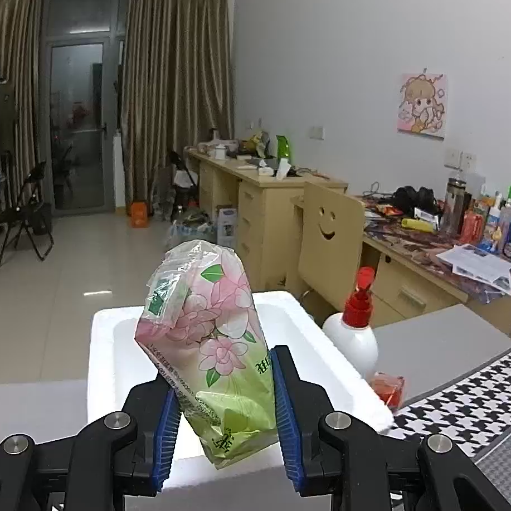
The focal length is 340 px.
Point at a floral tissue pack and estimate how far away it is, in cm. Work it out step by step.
Position in the image: (213, 341)
Edge pixels: (157, 369), (264, 336)
Span in the image = √((264 - 157)² + (369 - 336)²) = 112 px
Real span ≈ 3.5 cm
Depth = focal length · real span / span in the image = 340 · 3.5 / 112 = 10.6 cm
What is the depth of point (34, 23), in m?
2.449
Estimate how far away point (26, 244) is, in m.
2.804
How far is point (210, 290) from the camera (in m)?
0.101
